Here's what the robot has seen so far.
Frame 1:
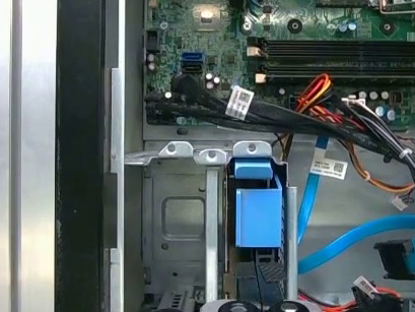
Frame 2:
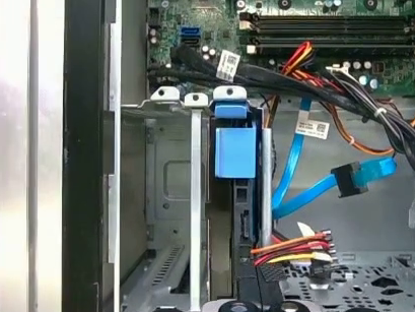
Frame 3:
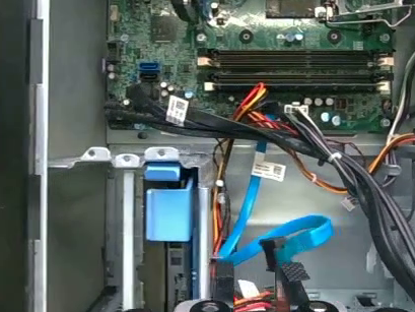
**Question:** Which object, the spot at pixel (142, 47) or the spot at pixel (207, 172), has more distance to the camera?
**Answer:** spot at pixel (142, 47)

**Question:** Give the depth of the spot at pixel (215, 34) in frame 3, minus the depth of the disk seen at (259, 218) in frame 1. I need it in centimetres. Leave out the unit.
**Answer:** 15.7

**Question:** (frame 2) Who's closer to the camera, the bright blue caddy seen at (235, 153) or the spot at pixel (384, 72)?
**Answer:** bright blue caddy seen at (235, 153)

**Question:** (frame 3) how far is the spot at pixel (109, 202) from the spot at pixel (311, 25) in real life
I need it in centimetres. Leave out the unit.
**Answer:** 23.6

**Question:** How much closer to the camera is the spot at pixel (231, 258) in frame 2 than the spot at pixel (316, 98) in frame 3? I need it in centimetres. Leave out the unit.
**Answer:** 10.6

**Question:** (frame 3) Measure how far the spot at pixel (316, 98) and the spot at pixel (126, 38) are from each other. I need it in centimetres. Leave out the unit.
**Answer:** 17.0

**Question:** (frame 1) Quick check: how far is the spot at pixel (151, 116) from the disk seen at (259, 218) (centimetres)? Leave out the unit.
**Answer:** 16.2

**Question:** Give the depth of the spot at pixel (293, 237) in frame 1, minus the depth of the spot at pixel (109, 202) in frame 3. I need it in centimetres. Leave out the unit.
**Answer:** -17.6

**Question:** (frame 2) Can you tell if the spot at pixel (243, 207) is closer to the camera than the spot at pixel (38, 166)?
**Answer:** Yes

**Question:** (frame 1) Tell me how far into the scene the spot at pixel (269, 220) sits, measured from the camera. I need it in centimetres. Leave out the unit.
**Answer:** 18.3

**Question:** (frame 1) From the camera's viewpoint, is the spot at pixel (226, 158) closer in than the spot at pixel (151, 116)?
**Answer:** Yes

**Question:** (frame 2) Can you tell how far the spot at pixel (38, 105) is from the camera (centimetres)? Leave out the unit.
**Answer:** 38.5

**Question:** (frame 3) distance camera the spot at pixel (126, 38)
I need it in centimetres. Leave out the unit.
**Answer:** 34.6

